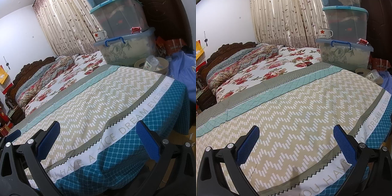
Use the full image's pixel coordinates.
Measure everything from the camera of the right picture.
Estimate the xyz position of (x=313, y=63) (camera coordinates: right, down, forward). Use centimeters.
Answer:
(18.6, -34.1, 85.3)

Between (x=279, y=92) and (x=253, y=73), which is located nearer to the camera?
(x=279, y=92)

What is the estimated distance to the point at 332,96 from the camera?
31.8 cm

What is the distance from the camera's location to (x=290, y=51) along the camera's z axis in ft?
4.773

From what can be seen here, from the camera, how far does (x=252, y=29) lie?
1827 mm

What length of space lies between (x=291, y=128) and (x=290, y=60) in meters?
0.968

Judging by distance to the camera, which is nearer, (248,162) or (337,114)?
(248,162)

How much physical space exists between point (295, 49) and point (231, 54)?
1554 millimetres

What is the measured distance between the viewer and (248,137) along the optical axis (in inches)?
3.09

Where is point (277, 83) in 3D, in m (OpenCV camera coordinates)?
(-0.087, -0.078, 0.485)

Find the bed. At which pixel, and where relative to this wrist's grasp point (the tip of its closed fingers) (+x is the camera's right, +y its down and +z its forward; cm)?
[299, 105], offset (1.4, -1.4, 18.1)

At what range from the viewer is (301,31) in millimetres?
1269

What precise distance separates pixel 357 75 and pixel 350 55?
217 mm

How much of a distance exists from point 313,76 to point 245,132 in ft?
1.365

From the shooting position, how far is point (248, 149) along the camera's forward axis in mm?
73

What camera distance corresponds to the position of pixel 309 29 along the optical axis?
3.841ft

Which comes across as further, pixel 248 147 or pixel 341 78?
pixel 341 78

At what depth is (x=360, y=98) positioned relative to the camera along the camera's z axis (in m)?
0.284
